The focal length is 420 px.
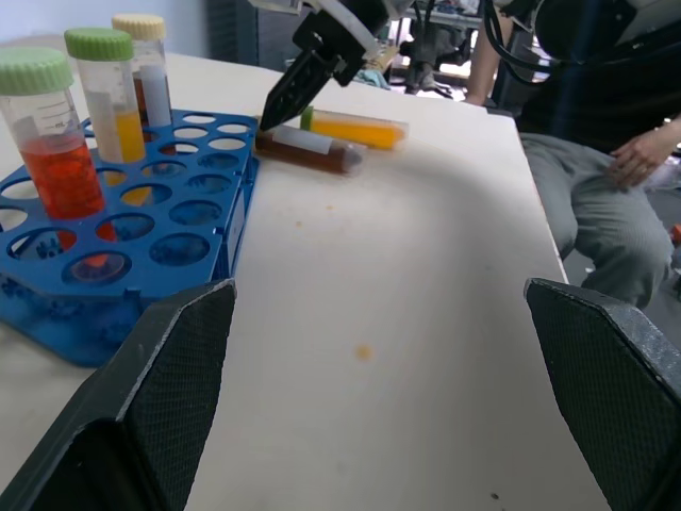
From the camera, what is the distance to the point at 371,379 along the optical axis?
0.204 m

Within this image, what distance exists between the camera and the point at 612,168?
1025 mm

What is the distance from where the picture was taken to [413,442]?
17.8 centimetres

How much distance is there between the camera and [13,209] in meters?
0.217

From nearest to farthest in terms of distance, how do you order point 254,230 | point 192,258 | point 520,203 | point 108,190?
1. point 192,258
2. point 108,190
3. point 254,230
4. point 520,203

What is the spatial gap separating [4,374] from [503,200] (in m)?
0.377

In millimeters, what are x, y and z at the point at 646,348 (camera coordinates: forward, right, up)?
(64, 47, -14)

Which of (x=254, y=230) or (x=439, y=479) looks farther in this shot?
(x=254, y=230)

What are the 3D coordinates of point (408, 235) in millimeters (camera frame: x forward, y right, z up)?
(318, 51, 16)

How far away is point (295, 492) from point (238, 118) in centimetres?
29.8

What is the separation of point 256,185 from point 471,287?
195 mm

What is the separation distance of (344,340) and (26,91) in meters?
0.183

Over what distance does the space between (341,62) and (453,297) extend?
21.3cm

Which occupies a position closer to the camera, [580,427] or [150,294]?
[580,427]

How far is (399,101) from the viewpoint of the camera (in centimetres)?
62.7

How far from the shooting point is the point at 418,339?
0.230 metres

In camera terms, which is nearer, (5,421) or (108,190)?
(5,421)

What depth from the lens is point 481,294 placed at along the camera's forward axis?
10.54 inches

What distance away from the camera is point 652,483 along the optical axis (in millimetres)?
61

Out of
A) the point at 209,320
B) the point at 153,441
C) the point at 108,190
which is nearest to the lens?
the point at 153,441

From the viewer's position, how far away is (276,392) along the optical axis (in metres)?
0.192

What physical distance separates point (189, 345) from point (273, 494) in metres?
0.108

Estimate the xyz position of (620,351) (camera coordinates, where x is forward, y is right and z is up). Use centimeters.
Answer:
(6.7, 4.5, -1.5)
